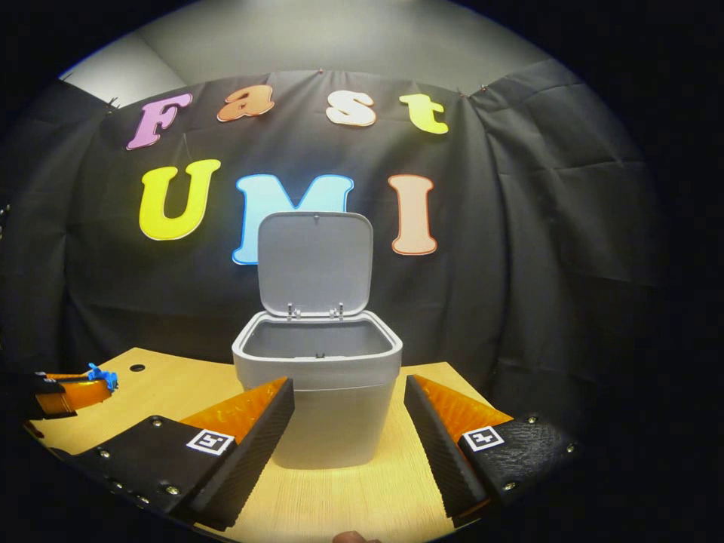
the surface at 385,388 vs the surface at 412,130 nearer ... the surface at 385,388
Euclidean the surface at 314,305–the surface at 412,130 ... 77.7 centimeters
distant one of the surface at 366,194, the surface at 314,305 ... the surface at 366,194
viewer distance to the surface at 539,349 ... 62.3 centimeters
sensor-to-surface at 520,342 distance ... 69.5 centimeters
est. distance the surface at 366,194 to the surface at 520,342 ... 78.4 centimeters
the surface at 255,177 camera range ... 61.5 centimeters
